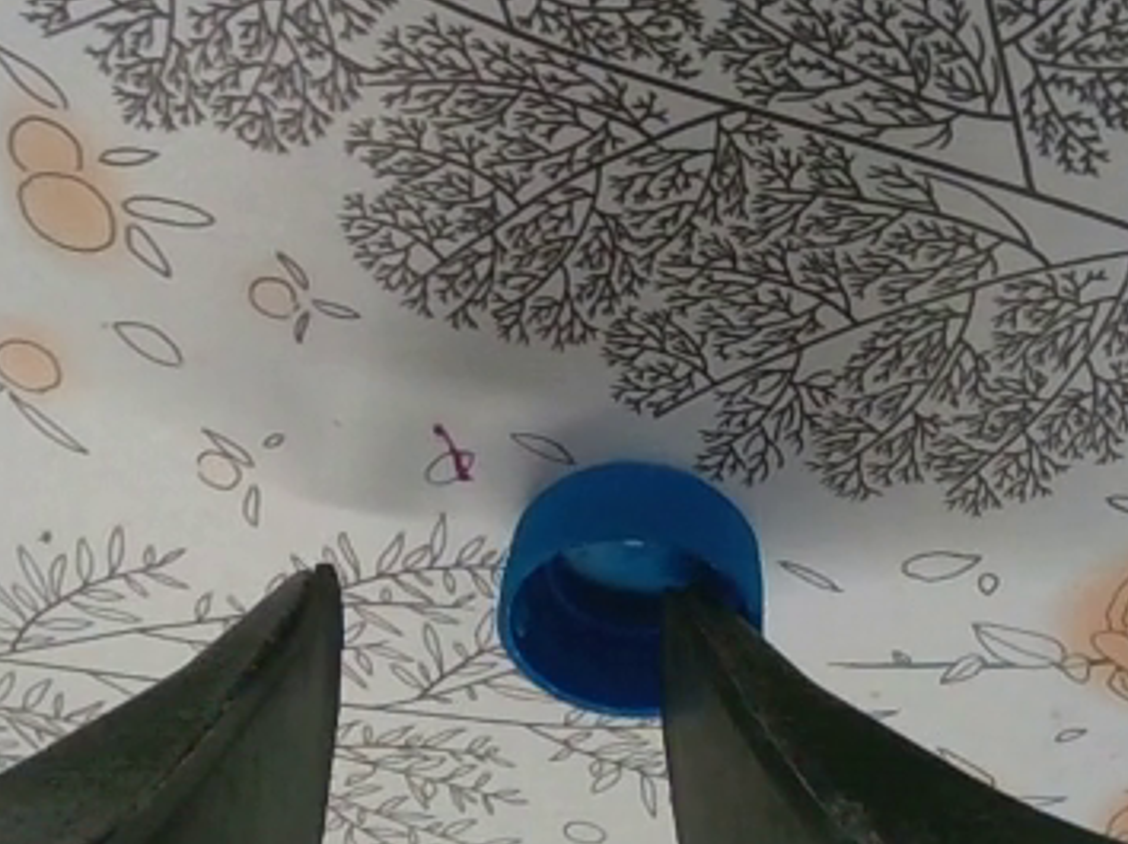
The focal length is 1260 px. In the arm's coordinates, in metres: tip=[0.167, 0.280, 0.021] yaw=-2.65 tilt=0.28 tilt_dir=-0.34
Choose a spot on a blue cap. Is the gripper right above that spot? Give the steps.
Blue cap: pixel (619, 571)
Where the gripper would land: (500, 594)
Offset right in the image ≈ 0.014 m
Offset up in the image ≈ -0.002 m
Image right, in the arm's axes = (cos(yaw), sin(yaw)) = (cos(-2.65), sin(-2.65)) = (-0.882, -0.472)
Image up, in the arm's axes = (-sin(yaw), cos(yaw)) = (0.472, -0.882)
Move = offset right * image right + offset up * image up = 0.014 * (-0.882, -0.472) + (-0.002) * (0.472, -0.882) = (-0.013, -0.005) m
New position = tip + move = (0.167, 0.280) + (-0.013, -0.005) = (0.154, 0.275) m
Distance to move = sqrt((-0.013)^2 + (-0.005)^2) = 0.014 m
Lined up (within 0.02 m)? 0.014 < 0.02, so yes
